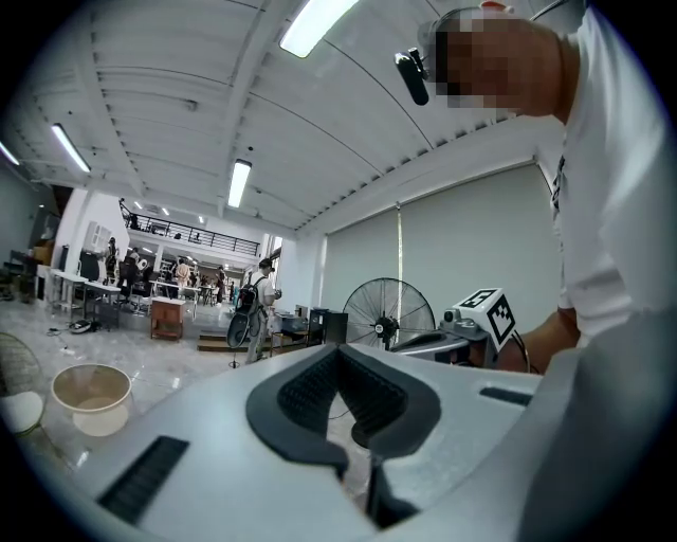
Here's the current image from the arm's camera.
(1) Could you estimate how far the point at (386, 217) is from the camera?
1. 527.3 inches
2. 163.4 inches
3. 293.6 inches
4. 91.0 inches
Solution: 4. 91.0 inches
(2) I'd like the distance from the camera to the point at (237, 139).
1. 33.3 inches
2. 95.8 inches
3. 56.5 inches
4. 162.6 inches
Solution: 3. 56.5 inches
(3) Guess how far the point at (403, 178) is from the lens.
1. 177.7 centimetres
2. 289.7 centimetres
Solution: 1. 177.7 centimetres
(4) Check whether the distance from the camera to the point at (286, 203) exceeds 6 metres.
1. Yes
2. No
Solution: 2. No
